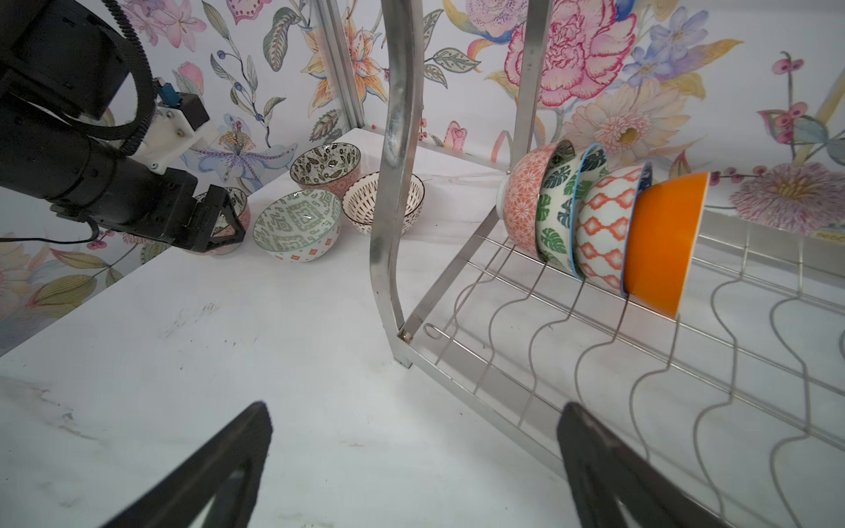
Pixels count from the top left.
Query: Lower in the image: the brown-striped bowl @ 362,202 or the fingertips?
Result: In the image, the fingertips appear lower than the brown-striped bowl @ 362,202.
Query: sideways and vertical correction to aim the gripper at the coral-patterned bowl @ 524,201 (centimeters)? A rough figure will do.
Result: 11 cm to the right and 0 cm up to line up with the coral-patterned bowl @ 524,201.
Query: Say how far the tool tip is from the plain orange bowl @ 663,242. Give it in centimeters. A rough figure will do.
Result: The plain orange bowl @ 663,242 is 24 cm away.
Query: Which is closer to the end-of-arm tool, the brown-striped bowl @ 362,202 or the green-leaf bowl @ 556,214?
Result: Should be the green-leaf bowl.
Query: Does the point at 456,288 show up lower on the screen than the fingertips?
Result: No.
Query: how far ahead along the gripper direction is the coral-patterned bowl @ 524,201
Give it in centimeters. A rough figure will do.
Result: About 20 cm, forward only.
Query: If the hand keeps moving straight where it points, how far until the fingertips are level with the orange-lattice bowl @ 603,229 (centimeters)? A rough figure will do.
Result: About 16 cm.
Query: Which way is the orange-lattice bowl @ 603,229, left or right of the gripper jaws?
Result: Hmm, right.
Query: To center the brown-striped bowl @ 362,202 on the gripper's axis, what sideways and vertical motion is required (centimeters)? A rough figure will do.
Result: The sideways and vertical offset from the gripper's axis to the brown-striped bowl @ 362,202 is 7 cm to the left and 5 cm down.
